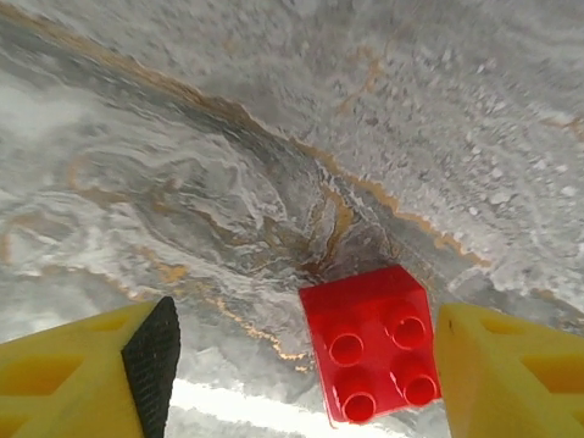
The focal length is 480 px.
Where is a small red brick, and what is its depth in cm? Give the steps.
Position in the image: (374, 359)
Edge pixels: (358, 275), (391, 411)
Size in pixels = √((391 − 358)² + (411 − 275)²) = 140 px
Real size ≈ 3.6 cm
Depth = focal length × real size ÷ size in pixels = 480 × 3.6 ÷ 140 = 12.3 cm
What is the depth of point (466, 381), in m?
0.077
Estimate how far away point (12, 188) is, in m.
0.126
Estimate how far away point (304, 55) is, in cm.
13.3
